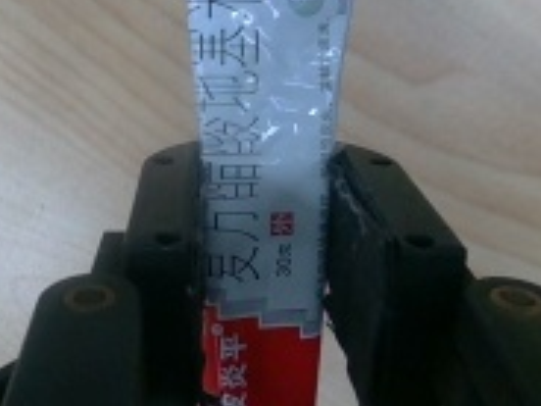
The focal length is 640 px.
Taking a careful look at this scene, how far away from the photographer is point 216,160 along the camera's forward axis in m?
0.093

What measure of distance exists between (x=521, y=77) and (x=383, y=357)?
14.7cm

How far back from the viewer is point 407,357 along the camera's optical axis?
8.3 centimetres

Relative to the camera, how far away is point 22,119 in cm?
17.9

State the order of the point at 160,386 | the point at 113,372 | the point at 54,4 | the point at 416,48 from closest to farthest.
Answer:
the point at 113,372
the point at 160,386
the point at 54,4
the point at 416,48

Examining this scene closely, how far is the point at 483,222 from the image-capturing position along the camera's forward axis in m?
0.209

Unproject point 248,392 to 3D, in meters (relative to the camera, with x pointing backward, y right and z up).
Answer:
(-0.105, -0.004, -0.030)

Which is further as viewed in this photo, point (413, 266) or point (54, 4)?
point (54, 4)

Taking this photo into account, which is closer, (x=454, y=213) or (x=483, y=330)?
(x=483, y=330)

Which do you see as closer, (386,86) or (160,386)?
(160,386)

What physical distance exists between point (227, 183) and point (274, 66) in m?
0.018

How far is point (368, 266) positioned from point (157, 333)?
0.092ft

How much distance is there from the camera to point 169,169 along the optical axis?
0.097 meters

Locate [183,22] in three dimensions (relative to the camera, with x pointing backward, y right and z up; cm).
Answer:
(-18.3, -2.6, 5.3)

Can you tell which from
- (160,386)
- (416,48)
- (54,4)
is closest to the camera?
(160,386)

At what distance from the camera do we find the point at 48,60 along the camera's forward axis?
0.584 ft

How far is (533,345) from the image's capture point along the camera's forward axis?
6.8 cm

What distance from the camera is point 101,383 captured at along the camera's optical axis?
2.35 inches

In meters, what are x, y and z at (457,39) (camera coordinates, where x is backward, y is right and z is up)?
(-0.198, 0.056, 0.050)

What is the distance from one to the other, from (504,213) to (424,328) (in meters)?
0.140

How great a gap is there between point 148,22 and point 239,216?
0.349 ft

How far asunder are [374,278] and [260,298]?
23 millimetres

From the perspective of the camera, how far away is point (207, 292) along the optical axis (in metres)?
0.097
